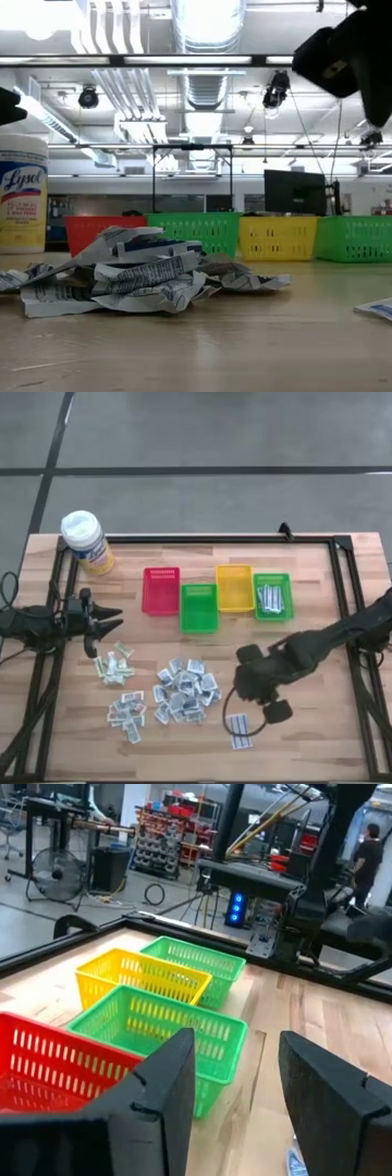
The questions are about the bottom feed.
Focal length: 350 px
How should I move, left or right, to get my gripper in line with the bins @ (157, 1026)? left
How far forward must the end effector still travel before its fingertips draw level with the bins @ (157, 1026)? approximately 13 inches
